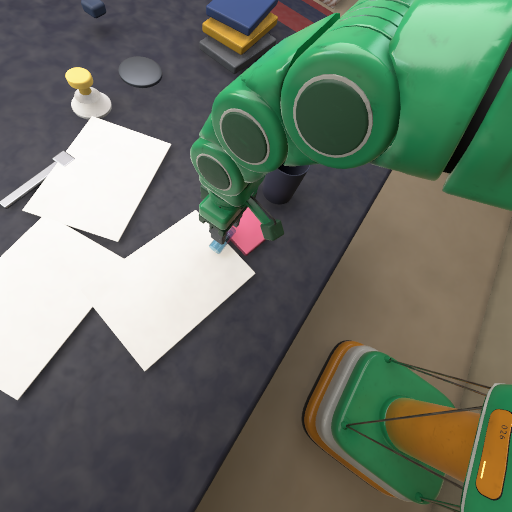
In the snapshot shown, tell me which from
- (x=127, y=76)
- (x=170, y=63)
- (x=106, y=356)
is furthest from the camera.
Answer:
(x=170, y=63)

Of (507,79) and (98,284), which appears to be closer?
(507,79)

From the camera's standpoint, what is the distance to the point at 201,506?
3.299 feet

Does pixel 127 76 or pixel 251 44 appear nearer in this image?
pixel 127 76

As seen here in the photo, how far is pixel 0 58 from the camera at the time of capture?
66.5 centimetres

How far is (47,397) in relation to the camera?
0.45 meters

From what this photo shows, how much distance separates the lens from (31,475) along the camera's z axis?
408 mm

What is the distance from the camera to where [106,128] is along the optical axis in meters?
0.64

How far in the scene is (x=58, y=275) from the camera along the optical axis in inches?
19.88

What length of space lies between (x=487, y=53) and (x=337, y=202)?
1.910 feet

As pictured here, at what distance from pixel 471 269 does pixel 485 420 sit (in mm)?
1380

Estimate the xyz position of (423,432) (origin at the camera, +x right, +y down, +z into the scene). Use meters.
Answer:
(0.476, 0.501, 0.752)

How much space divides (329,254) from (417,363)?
1.11 meters

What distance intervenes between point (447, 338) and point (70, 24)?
2013 mm

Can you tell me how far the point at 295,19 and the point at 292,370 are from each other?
2615 mm

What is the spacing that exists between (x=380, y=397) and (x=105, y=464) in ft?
2.94

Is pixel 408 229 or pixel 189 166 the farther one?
pixel 408 229

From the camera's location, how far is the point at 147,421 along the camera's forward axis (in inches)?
17.97

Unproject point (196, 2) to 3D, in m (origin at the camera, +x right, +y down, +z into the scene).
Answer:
(-0.196, -0.836, 0.873)

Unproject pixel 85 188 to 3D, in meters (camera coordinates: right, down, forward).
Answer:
(-0.370, -0.147, 0.575)

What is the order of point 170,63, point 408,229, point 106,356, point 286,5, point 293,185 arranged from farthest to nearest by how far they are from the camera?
point 286,5 > point 408,229 > point 170,63 > point 293,185 > point 106,356

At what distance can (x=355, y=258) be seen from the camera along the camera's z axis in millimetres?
1495

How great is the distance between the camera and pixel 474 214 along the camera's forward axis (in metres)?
1.77
